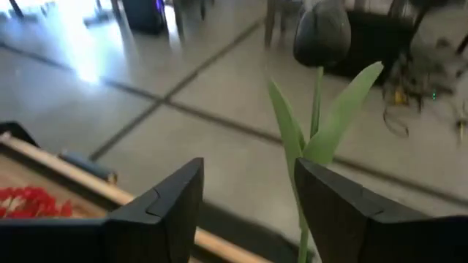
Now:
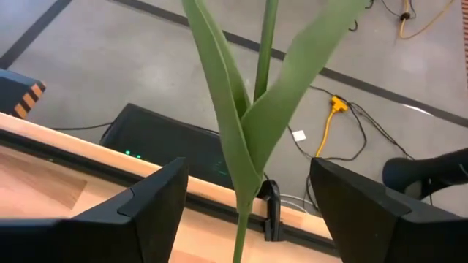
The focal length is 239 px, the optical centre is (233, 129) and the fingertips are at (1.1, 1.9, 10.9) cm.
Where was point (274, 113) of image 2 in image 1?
[323, 147]
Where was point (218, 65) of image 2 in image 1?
[288, 120]
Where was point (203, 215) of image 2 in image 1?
out of view
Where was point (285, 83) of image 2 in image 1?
[329, 127]
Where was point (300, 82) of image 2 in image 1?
[339, 127]
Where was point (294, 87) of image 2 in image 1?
[335, 130]
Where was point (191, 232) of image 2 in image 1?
out of view
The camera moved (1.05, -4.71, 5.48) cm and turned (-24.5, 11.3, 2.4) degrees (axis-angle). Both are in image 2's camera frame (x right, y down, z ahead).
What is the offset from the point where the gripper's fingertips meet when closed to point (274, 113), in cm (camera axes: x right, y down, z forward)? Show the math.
Match in image 1: (323, 147)
Lens distortion: small
Corrected for the turn = (323, 147) rotated by (24.5, -11.3, -2.4) degrees = (274, 40)
Disparity in y = 40 - 113 = -73 px
Pixels from centre = 40 - 129 = -89 px
Depth = (focal length · move down - pixels from centre · move ahead) / disparity = (239 · (-4.71) - (-89) · 5.48) / (-73) = (-1125.69 - (-487.72)) / (-73) = -637.97 / (-73) = 8.7 cm
Right of the camera = (x - centre x) · depth / focal length = (274 - 233) · 8.7 / 239 = 1.5 cm
Down from the camera = (y - centre y) · depth / focal length = (113 - 129) · 8.7 / 239 = -0.6 cm
From the fingertips = (right, down, depth) - fingertips = (1.5, -0.6, 8.7) - (1.1, 1.9, 10.9) = (0.4, -2.5, -2.2) cm
Would closing now pinch that exact spot? no
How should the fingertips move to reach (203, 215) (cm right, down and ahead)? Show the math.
Match in image 1: out of view, so can't triangulate
Depth by eye ≈ 33.4 cm
Right of the camera = (x - centre x) · depth / focal length = (203 - 233) · 33.4 / 239 = -4.2 cm
Down from the camera = (y - centre y) · depth / focal length = (215 - 129) · 33.4 / 239 = 12.0 cm
From the fingertips = (right, down, depth) - fingertips = (-4.2, 12.0, 33.4) - (1.1, 1.9, 10.9) = (-5.3, 10.1, 22.5) cm
Would closing now pinch that exact spot? no
